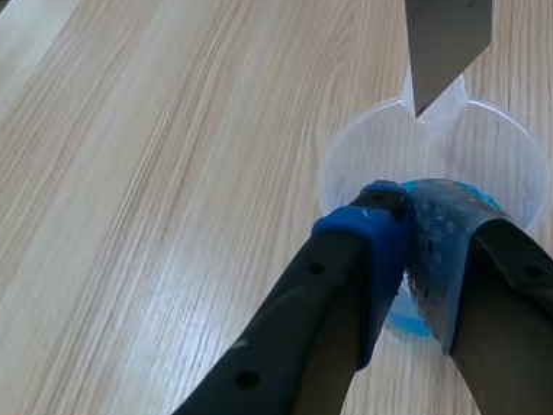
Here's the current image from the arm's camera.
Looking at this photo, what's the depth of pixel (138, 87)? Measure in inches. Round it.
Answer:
17 in
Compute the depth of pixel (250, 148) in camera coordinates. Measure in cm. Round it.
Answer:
38 cm
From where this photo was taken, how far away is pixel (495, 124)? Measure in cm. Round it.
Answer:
24 cm
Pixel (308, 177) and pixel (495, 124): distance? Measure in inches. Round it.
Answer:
5 in
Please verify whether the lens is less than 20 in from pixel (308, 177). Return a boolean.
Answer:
True
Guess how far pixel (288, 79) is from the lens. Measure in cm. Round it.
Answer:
41 cm
